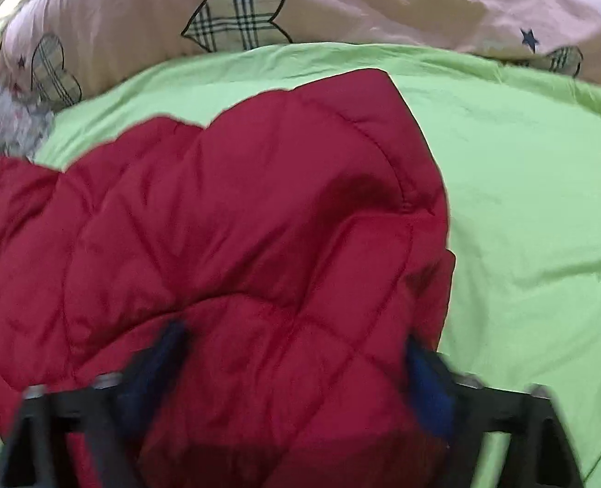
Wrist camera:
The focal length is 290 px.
What is the depth value of the surface at (280,76)? Use metres. Answer: 0.382 metres
What is the depth value of the surface at (472,142)? Use metres. Answer: 0.262 metres
What is the depth value of the surface at (527,278)? Use metres. Answer: 0.173 metres
